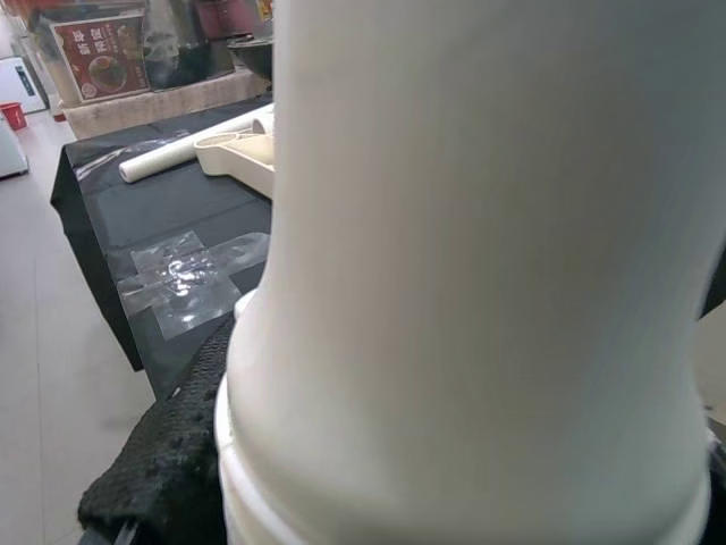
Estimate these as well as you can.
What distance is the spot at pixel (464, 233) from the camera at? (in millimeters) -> 72 mm
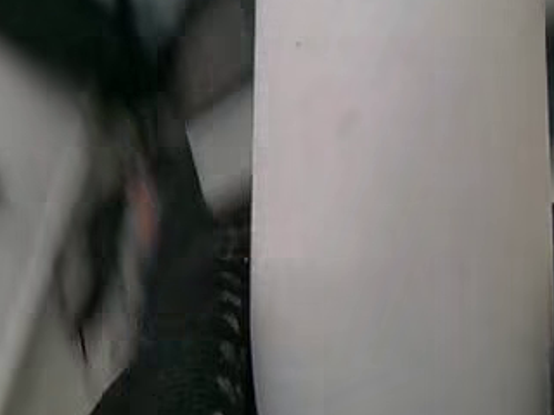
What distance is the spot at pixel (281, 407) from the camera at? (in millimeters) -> 68 mm
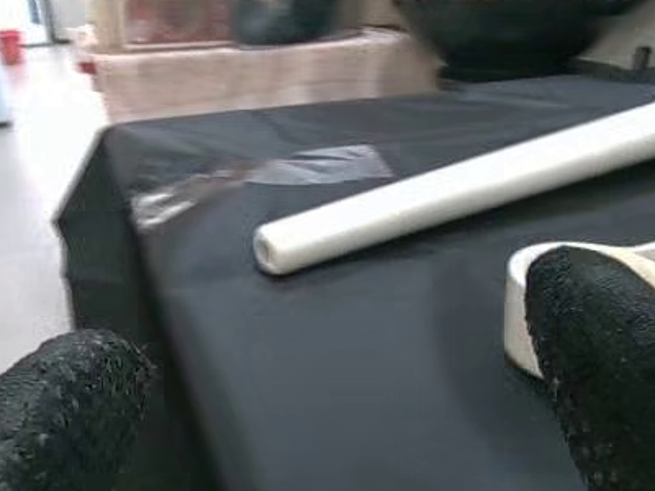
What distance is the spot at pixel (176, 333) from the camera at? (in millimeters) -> 308 mm
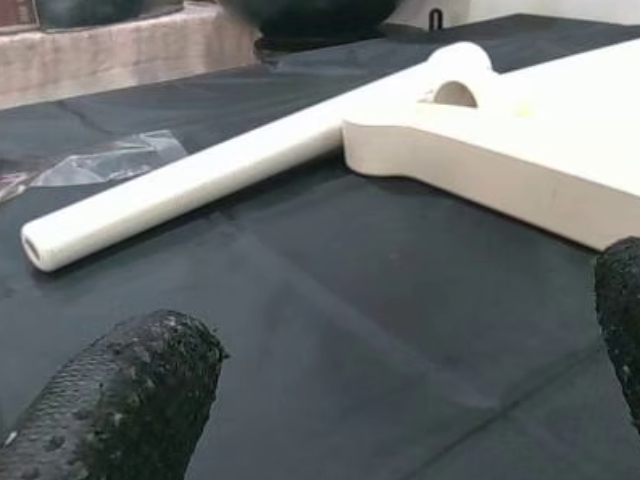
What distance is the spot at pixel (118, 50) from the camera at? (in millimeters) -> 1139 mm
